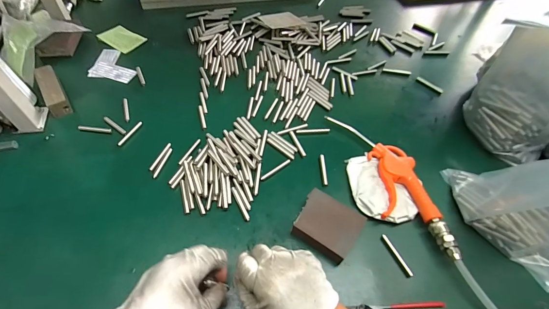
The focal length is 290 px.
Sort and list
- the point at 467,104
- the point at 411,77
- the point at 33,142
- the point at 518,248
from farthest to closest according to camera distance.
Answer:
the point at 411,77 → the point at 467,104 → the point at 33,142 → the point at 518,248

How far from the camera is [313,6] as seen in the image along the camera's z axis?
82.0 centimetres

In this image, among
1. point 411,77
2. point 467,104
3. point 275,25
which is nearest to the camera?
point 467,104

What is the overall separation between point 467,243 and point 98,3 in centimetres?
99.7

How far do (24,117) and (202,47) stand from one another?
0.365m

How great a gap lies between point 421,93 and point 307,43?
0.891 ft

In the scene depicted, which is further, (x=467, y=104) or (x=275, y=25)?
(x=275, y=25)

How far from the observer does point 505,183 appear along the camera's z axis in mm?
380

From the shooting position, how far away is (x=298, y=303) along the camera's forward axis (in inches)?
10.83

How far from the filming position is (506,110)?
45.6cm

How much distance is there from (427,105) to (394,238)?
309mm

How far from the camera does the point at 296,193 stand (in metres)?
0.438

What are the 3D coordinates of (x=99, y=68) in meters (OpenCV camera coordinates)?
(-0.372, -0.182, 0.601)

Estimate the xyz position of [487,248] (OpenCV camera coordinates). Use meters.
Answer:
(0.294, 0.131, 0.410)

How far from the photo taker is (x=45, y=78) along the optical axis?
1.731 feet

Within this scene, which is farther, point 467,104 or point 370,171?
point 467,104

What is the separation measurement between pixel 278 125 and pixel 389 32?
1.435 ft

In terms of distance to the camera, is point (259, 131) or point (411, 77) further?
point (411, 77)

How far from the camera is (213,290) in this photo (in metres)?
0.300

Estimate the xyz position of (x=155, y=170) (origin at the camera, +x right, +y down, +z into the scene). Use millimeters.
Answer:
(-188, 25, 444)

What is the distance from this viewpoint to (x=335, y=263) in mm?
378

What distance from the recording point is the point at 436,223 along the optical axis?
392mm

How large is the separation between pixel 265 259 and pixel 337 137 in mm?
285
